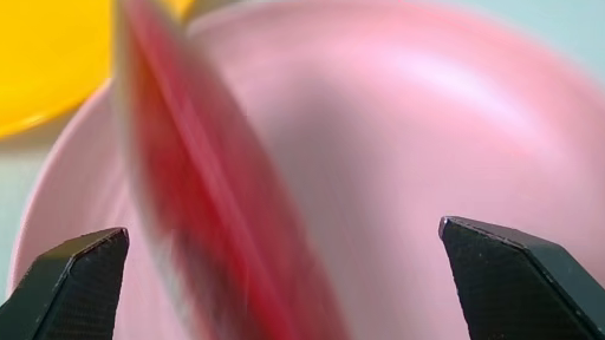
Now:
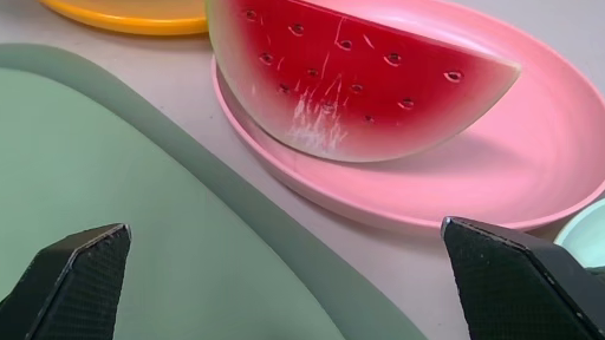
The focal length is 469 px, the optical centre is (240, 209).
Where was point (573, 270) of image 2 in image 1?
on the gripper
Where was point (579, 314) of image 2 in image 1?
on the gripper
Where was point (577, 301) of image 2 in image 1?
on the gripper
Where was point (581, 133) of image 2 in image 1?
out of view
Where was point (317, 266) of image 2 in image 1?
out of view
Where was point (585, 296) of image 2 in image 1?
on the gripper
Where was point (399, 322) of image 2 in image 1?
out of view
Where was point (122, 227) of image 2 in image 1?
on the gripper
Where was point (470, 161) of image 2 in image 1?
out of view
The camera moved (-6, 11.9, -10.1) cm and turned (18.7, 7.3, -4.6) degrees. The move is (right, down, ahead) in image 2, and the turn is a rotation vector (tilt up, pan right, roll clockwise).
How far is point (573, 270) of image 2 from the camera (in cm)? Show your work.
Same point in image 1: it moves with the camera, so can't triangulate
Estimated depth: about 7.0 cm
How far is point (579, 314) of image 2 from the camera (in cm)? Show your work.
Same point in image 1: it moves with the camera, so can't triangulate
Estimated depth: about 6.3 cm
